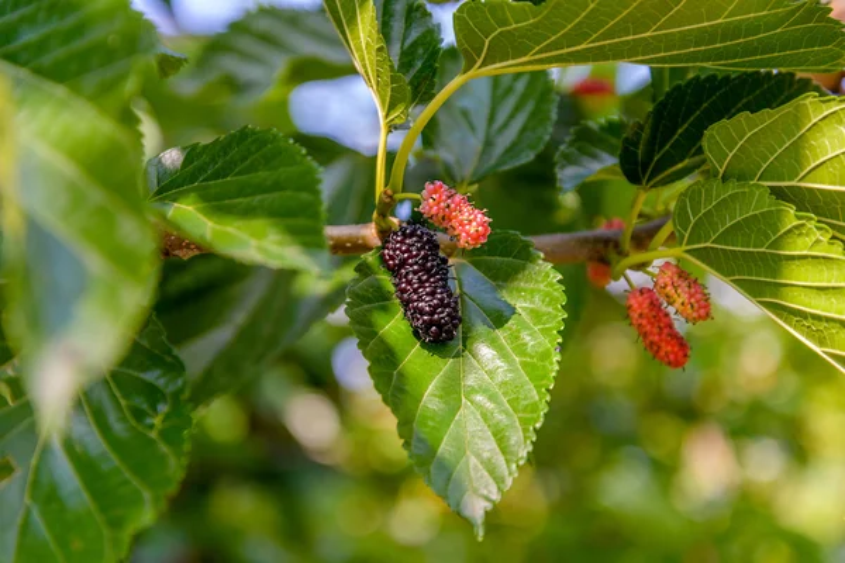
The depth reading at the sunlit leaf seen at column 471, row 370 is 0.25 m.
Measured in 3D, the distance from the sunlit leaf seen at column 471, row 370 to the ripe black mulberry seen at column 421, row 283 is 0.02 m.
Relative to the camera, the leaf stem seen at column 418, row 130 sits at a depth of 0.26 m.
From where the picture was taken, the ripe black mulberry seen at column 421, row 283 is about 0.24 m away.
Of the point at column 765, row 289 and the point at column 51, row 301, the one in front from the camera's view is the point at column 51, row 301.
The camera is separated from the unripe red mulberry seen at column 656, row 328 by 0.27 m.
